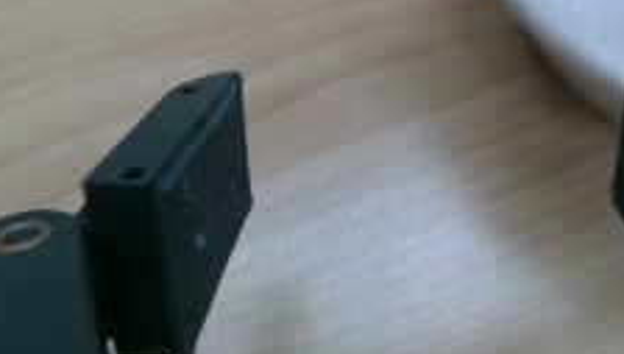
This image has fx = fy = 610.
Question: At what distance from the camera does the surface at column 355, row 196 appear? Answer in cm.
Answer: That's 15.2cm.

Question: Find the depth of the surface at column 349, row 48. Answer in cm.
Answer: Roughly 17.3cm from the viewpoint.

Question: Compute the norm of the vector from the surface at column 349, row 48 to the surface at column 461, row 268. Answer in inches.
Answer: That's roughly 2.8in.

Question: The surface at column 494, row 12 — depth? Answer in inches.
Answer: I'd estimate 6.9in.

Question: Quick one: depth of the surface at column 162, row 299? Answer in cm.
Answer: Looks like 7.8cm.

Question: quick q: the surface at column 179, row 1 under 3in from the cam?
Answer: no

